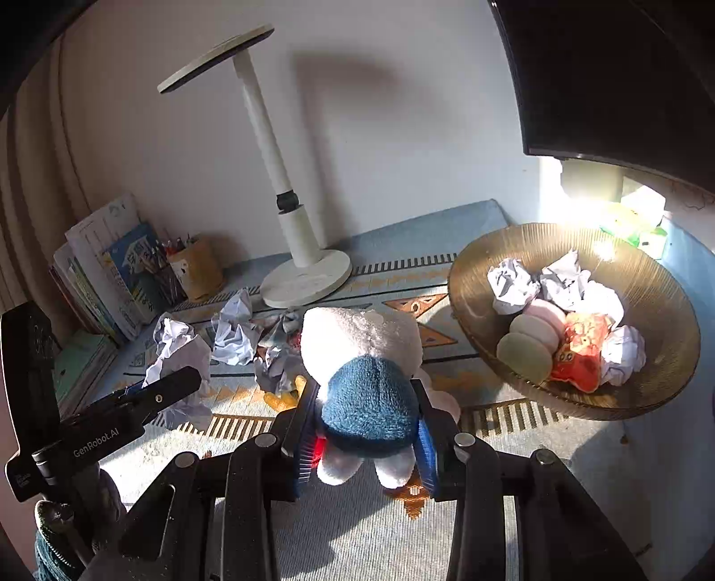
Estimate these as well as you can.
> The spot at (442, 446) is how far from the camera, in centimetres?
7.5
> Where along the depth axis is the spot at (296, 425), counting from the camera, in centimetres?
8.7
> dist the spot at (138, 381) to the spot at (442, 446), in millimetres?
485
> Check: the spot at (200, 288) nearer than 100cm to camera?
Yep
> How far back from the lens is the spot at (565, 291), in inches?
8.5
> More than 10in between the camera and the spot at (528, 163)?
Yep
